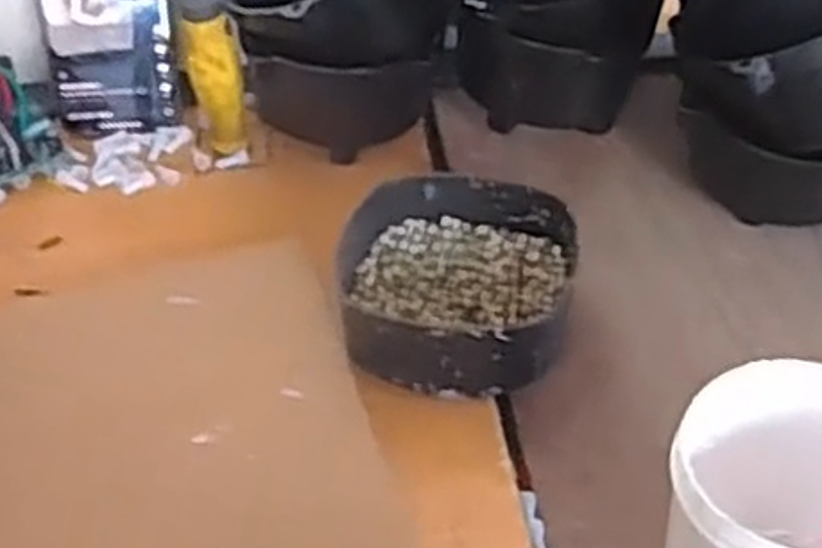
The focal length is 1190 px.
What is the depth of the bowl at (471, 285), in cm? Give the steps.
Edge pixels: (335, 272), (576, 272)
Physical size ≈ 12.4 cm
Apparent size = 576 - 335 = 241 px
Distance from the camera = focal length × physical size / apparent size = 1190 × 12.4 / 241 = 61.2 cm
